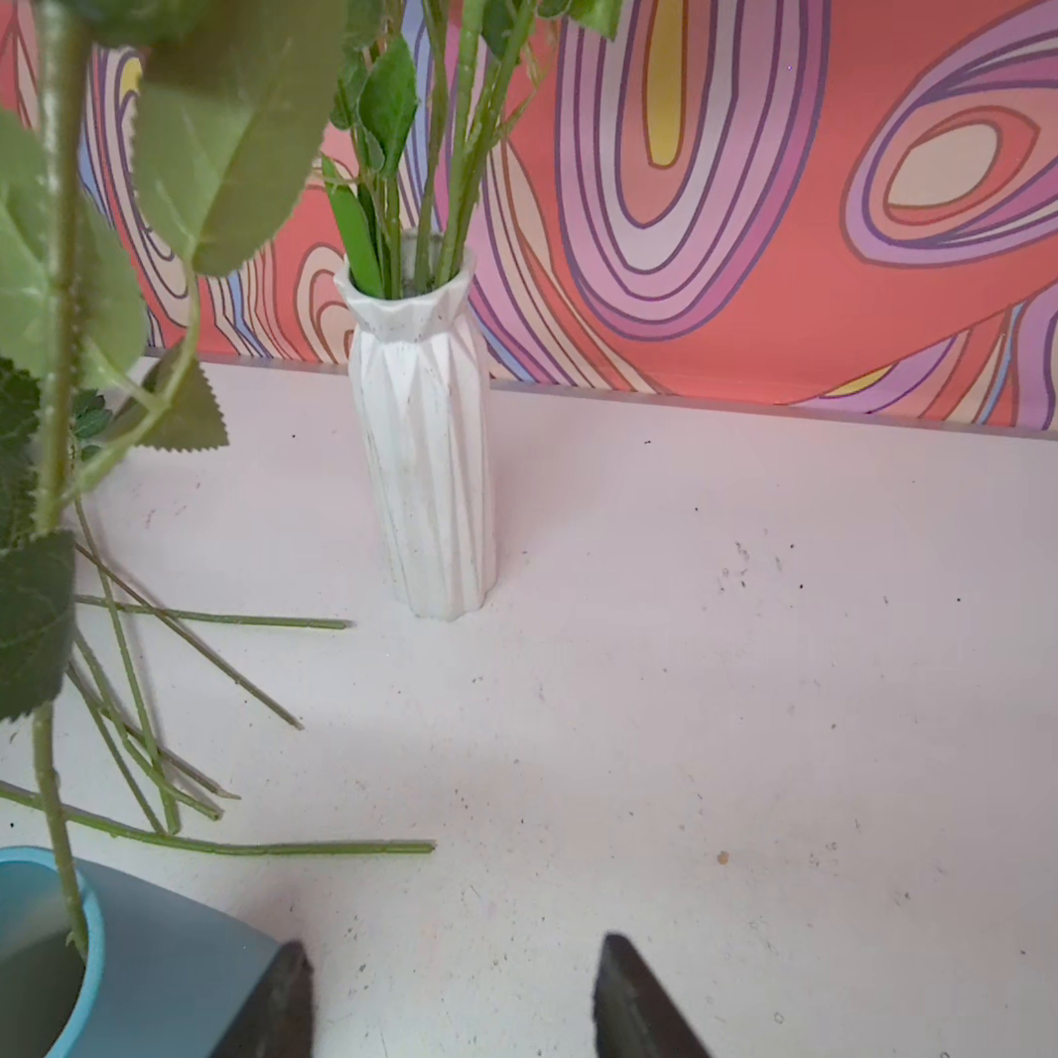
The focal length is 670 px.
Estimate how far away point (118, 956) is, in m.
0.20
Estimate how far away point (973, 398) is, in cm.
58.2
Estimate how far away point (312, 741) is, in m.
0.46
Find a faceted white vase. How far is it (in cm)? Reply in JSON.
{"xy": [417, 357], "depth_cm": 35.2}
